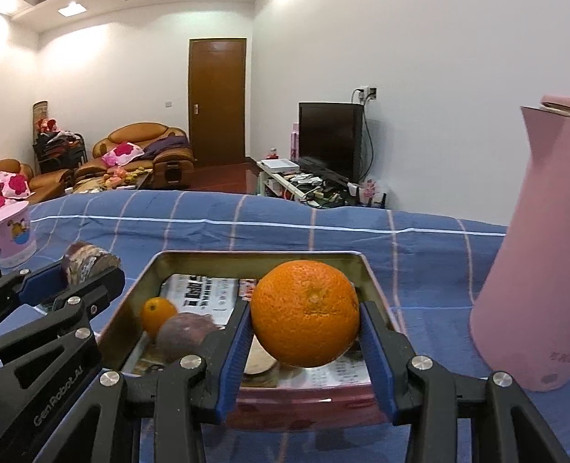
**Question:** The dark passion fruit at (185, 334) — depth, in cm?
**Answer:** about 16.3 centimeters

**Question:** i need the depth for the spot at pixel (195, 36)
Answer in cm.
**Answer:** about 340.2 centimeters

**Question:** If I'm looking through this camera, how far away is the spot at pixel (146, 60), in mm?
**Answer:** about 3288 millimeters

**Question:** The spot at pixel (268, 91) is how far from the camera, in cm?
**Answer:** about 319.7 centimeters

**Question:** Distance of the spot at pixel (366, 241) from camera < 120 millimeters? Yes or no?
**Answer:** no

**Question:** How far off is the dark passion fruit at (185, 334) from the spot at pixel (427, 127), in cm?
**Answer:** about 132.1 centimeters

